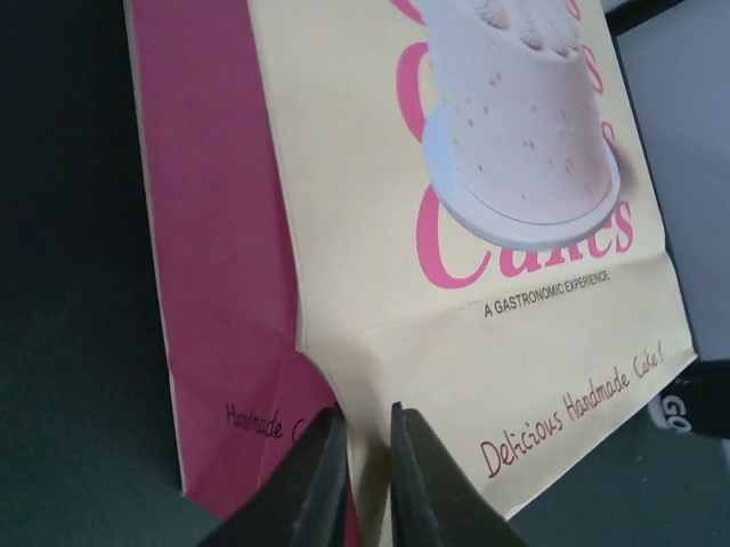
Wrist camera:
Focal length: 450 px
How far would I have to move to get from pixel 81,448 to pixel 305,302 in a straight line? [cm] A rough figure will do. Estimated: 11 centimeters.
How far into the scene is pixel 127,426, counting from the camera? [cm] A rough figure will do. About 15 centimeters from the camera.
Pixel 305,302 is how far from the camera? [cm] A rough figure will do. Somewhere near 9 centimeters.
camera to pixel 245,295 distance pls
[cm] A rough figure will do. It's roughly 11 centimeters from the lens.
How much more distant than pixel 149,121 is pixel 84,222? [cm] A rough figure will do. Pixel 84,222 is farther by 2 centimeters.
